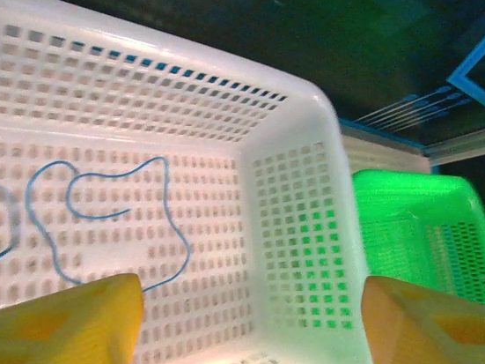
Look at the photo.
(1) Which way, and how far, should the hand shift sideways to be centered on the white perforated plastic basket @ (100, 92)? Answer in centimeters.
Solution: 10.6 centimeters left.
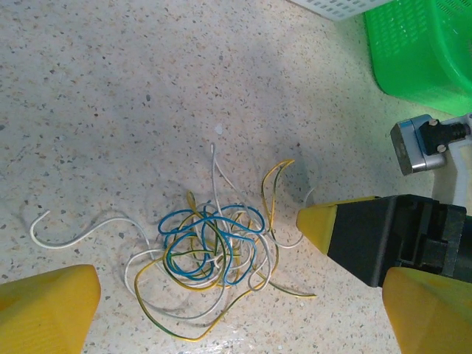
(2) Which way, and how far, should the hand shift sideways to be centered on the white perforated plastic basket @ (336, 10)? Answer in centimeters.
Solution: 11.1 centimeters right.
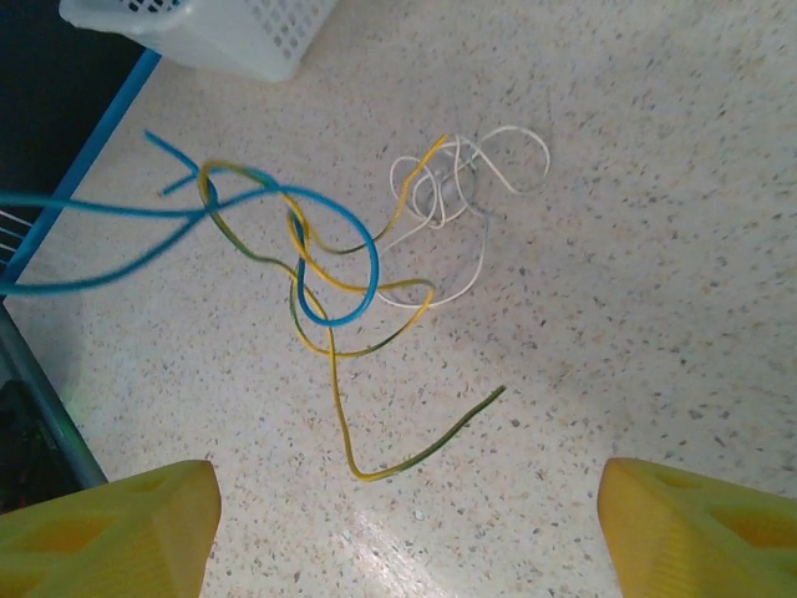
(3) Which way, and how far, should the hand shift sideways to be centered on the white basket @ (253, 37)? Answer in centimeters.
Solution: 10.9 centimeters left.
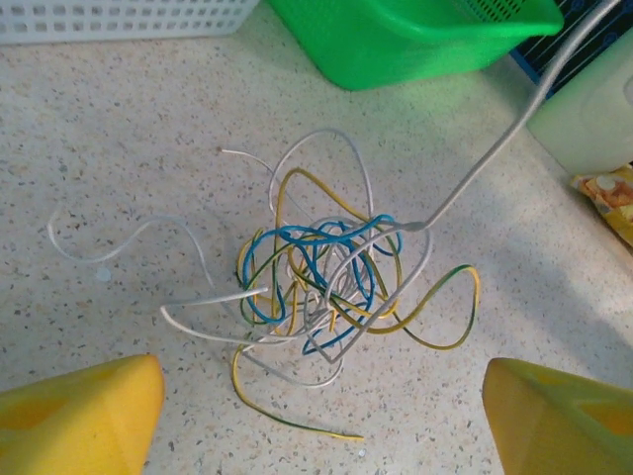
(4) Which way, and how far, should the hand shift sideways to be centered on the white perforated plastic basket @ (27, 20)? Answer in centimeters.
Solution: 17.7 centimeters left.
